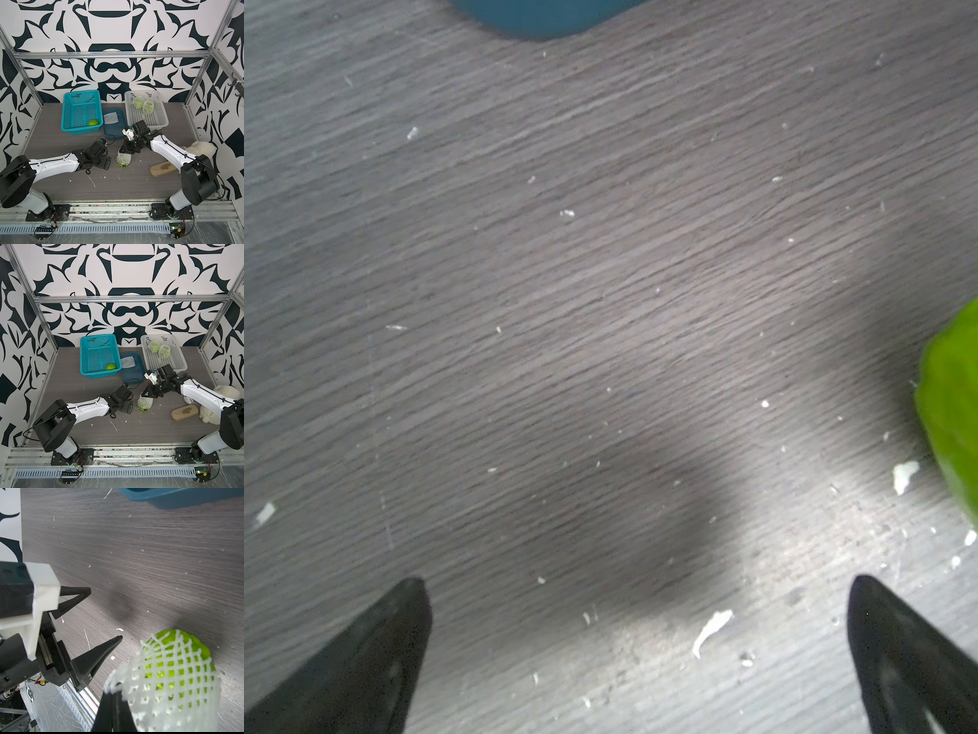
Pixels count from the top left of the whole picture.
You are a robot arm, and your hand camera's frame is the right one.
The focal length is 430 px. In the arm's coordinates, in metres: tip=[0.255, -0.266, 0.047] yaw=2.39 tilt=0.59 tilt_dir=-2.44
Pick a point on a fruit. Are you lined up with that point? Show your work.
Fruit: at (968, 404)
Going straight down, the gripper lands at: (621, 555)
Gap right in the image ~ 0.083 m
Gap up in the image ~ 0.041 m
Image right, in the arm's axes = (cos(yaw), sin(yaw)) = (cos(2.39), sin(2.39)) = (-0.731, 0.683)
Image up, in the arm's axes = (-sin(yaw), cos(yaw)) = (-0.683, -0.731)
Move = gap right * image right + gap up * image up = 0.083 * (-0.731, 0.683) + 0.041 * (-0.683, -0.731) = (-0.089, 0.027) m
New position = tip + move = (0.255, -0.266) + (-0.089, 0.027) = (0.166, -0.239) m
Length of the move = sqrt((-0.089)**2 + 0.027**2) = 0.093 m
Lined up (within 0.02 m)? 0.093 >= 0.02, so no
